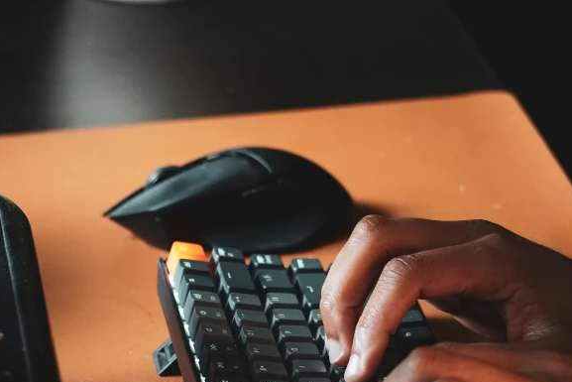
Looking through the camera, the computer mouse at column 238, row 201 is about 65.3 centimetres away.
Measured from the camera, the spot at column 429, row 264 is 54.4 centimetres away.
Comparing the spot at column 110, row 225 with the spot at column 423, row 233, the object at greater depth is the spot at column 110, row 225.
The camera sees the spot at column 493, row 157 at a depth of 73.2 centimetres.
